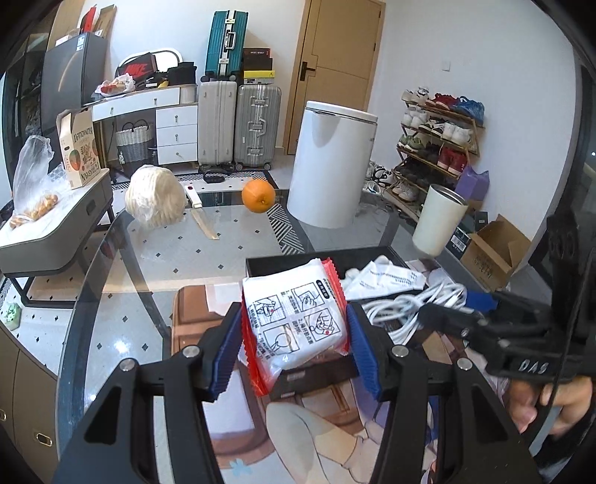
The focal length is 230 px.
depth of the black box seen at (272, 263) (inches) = 8.8
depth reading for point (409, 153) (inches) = 61.5
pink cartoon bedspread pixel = pink cartoon bedspread not found
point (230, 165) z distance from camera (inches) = 69.5
